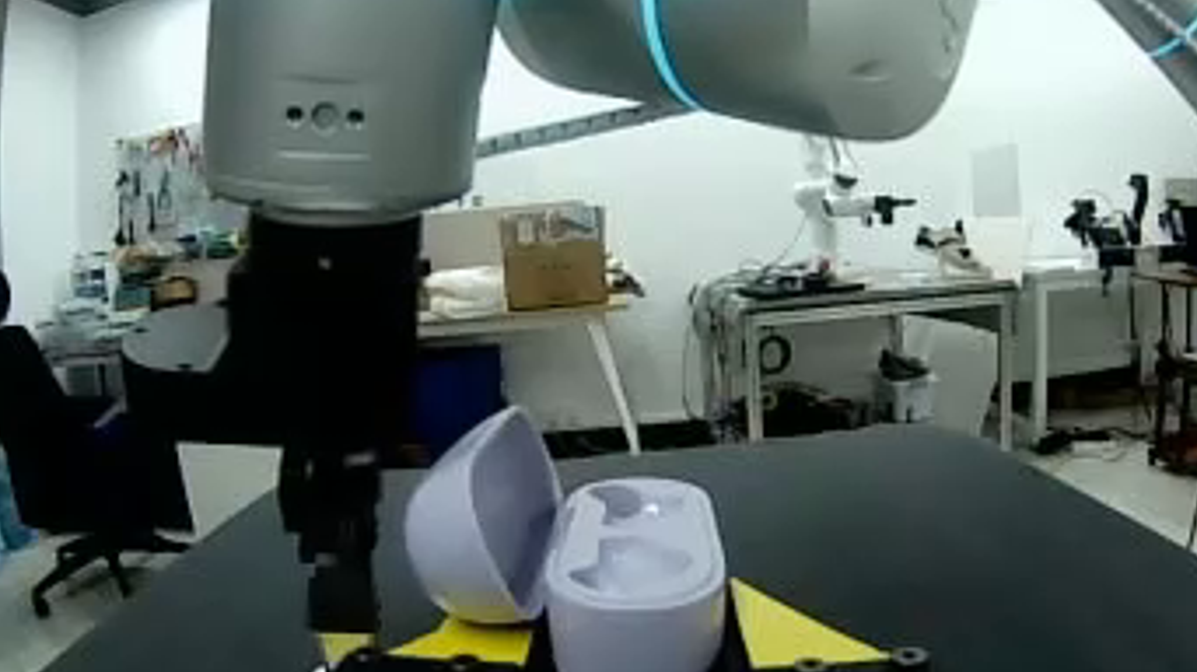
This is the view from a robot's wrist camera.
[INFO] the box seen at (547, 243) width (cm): 35
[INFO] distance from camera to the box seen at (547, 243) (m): 2.49
